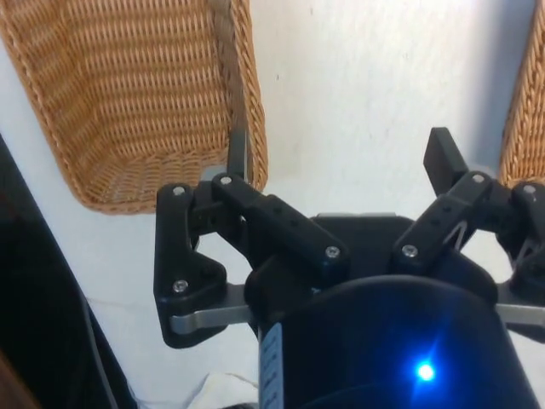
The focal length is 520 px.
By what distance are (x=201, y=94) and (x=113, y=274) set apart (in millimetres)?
302

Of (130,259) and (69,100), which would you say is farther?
(130,259)

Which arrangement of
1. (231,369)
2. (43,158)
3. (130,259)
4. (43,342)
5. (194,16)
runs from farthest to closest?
(43,342)
(231,369)
(130,259)
(43,158)
(194,16)

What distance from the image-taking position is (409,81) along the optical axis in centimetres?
52.0

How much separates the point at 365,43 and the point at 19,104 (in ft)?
1.13

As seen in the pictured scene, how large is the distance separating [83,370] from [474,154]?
1075 millimetres

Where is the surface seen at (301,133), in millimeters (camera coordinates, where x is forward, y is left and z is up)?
(554, -29, 86)

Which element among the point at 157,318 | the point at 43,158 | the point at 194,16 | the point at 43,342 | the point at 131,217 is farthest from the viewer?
the point at 43,342

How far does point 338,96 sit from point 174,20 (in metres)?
0.17

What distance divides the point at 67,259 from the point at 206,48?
34.8cm

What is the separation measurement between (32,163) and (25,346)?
1.04m

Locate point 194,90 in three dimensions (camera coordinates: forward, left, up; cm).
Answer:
(50.5, 7.7, 12.0)

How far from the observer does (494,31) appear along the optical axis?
49.0 centimetres

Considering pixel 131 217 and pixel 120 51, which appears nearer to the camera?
pixel 120 51

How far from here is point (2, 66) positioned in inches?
19.27

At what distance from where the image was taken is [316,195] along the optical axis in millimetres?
611

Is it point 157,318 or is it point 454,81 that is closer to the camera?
point 454,81

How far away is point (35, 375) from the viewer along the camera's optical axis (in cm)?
136.0

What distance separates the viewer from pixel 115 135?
21.09 inches

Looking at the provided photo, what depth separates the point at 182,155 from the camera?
0.55 meters

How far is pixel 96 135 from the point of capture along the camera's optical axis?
1.732 ft

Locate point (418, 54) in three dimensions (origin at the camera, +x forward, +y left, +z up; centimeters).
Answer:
(50.2, -13.9, 15.3)

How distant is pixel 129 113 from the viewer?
52.0 cm
